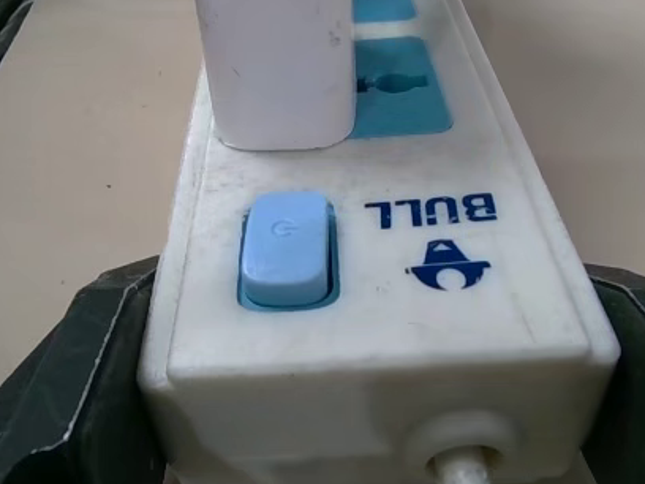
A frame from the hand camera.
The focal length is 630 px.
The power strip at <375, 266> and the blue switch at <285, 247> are 0.5 in apart.
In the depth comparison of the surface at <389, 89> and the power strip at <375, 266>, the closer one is the power strip at <375, 266>.
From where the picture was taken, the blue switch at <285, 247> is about 3.1 in away.
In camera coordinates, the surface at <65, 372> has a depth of 2.5 in.
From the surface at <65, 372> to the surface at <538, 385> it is 2.0 in.
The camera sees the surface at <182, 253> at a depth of 3.3 in.
